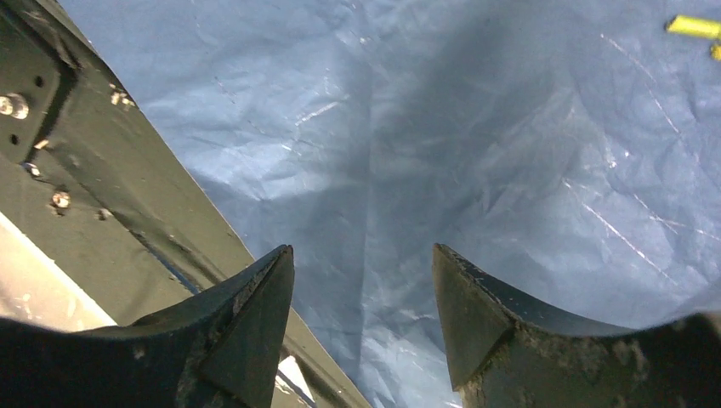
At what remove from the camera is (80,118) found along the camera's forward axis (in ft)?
0.658

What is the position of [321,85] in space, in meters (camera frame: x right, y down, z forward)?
(-0.019, -0.055, 0.165)

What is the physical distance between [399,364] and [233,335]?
0.380 feet

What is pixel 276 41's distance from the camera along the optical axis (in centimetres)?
16.6

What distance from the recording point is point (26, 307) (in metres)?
0.239

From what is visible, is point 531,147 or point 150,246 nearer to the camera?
point 531,147

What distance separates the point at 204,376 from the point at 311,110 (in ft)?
0.417

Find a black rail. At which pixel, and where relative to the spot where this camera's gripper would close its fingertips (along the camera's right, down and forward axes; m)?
[110,195], offset (-0.141, -0.025, 0.055)

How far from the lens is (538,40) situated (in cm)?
14.0

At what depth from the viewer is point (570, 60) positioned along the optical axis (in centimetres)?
13.9

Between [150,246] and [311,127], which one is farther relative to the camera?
[150,246]

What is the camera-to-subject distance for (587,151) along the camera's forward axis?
14.3 cm

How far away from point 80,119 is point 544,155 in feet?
0.778

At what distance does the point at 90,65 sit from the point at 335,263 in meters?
0.168

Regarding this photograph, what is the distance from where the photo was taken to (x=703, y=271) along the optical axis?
0.141 metres

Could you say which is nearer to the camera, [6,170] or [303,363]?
[303,363]

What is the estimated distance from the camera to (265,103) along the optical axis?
17.3 centimetres

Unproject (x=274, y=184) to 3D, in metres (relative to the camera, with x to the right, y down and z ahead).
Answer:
(-0.044, -0.012, 0.178)
